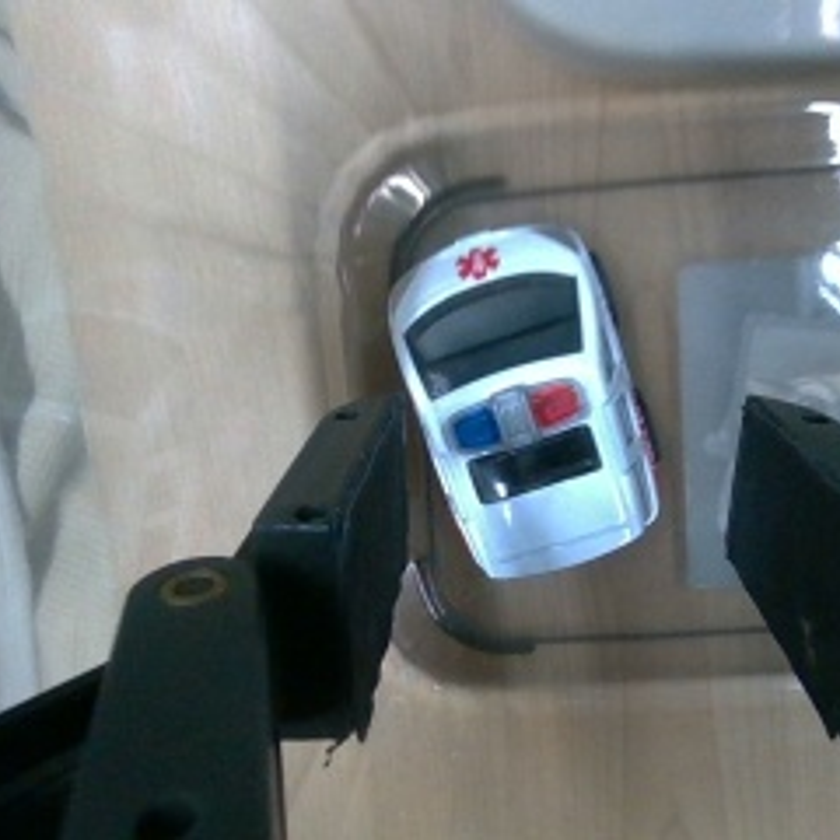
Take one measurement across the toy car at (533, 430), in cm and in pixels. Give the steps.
Actual size ~ 6.3 cm
Endpoints: (474, 235), (574, 563)
Size in the image = sqrt((574 - 474)**2 + (563 - 235)**2) = 343 px
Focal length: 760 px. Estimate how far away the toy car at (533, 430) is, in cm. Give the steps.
Depth = focal length * actual size / size in the image = 760 * 6.3 / 343 = 14.0 cm
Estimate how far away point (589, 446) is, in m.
0.134
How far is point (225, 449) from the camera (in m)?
0.168
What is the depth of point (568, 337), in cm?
13.4
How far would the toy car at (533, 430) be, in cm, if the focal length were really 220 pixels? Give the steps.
Depth = focal length * actual size / size in the image = 220 * 6.3 / 343 = 4.0 cm
